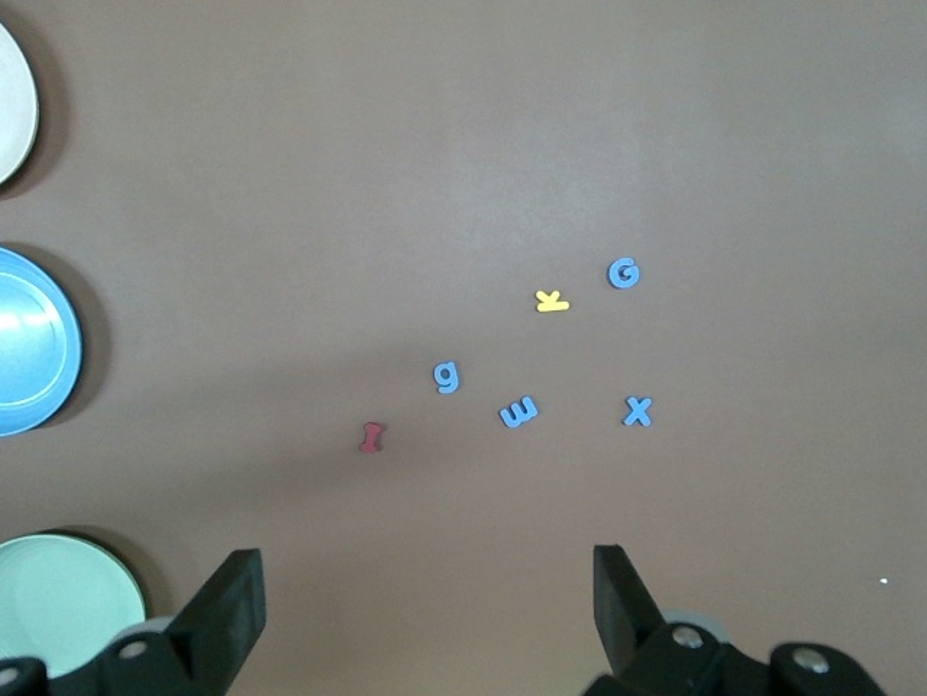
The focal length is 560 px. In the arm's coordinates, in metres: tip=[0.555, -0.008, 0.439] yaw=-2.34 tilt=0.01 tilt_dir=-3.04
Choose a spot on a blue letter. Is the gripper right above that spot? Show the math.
Blue letter: at (445, 370)
Spot straight below the gripper: (448, 354)
Error right in the picture: about -0.003 m
Error up in the picture: about -0.017 m
Picture right, in the arm's axes = (cos(yaw), sin(yaw)) = (cos(-2.34), sin(-2.34)) = (-0.696, -0.718)
Picture up, in the arm's axes = (-sin(yaw), cos(yaw)) = (0.718, -0.696)
Move = error right * picture right + error up * picture up = -0.003 * (-0.696, -0.718) + (-0.017) * (0.718, -0.696) = (-0.010, 0.014) m
Goal = tip + move = (0.555, -0.008) + (-0.010, 0.014) = (0.545, 0.006) m
Length of the move = sqrt((-0.010)^2 + 0.014^2) = 0.017 m
Lined up (within 0.02 m)? 0.017 < 0.02, so yes
